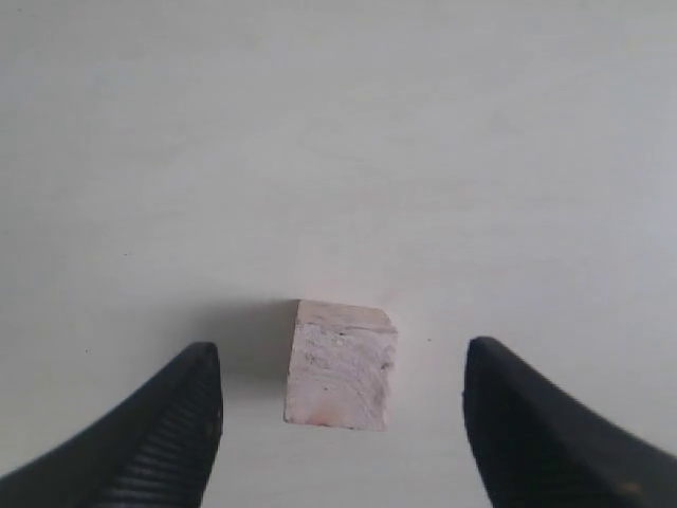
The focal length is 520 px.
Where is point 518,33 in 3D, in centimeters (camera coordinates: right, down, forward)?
(8.1, -9.0, 23.4)

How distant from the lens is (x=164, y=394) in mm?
91

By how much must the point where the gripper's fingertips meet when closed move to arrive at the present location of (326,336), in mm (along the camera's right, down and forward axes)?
(-6, 3, 75)

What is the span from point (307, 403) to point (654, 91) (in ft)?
0.671

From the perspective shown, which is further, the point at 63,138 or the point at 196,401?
the point at 63,138

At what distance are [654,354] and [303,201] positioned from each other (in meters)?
0.176

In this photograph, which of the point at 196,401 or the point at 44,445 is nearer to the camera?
the point at 196,401

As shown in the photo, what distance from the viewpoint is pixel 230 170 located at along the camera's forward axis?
0.754 feet

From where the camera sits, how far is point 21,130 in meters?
0.224

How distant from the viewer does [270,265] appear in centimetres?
23.3

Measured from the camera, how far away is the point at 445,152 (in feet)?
0.767

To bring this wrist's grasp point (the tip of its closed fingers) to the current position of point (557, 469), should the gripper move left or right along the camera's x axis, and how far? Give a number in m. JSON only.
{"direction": "right", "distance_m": 0.030}

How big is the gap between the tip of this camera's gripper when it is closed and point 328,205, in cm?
12.2

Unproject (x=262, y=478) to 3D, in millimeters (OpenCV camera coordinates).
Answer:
(-34, 110, 239)

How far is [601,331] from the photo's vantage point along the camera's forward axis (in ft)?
0.792

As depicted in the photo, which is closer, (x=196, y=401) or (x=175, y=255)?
(x=196, y=401)

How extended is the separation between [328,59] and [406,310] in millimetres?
117

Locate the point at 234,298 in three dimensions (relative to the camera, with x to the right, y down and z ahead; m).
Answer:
(-0.046, 0.028, 0.233)

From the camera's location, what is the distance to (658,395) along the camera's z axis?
0.244m

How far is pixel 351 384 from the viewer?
19.7 centimetres

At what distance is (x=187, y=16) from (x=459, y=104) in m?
0.124

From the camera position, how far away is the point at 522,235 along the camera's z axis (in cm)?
23.7

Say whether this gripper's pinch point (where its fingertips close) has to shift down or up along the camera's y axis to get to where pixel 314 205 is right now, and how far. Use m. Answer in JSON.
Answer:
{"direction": "up", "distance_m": 0.048}

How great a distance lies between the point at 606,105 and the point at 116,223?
0.224 m
